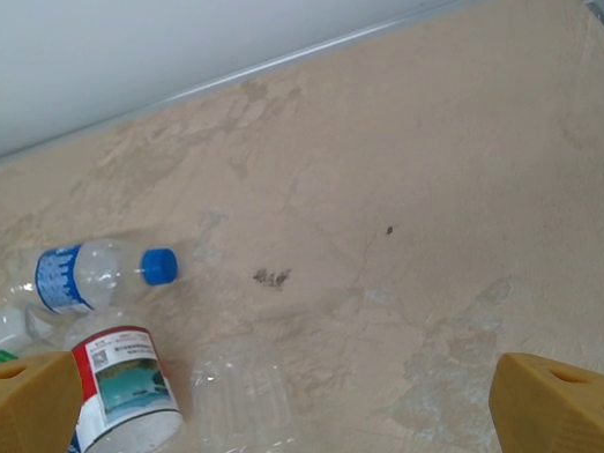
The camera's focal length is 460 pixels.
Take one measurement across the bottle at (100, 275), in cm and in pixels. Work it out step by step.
Actual span ≈ 15.7 cm
Endpoints: (1, 287), (177, 266)
Span in pixels = √((177 - 1)² + (287 - 266)²) = 177 px
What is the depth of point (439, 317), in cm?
30.0
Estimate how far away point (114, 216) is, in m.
0.476
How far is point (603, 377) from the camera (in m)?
0.079
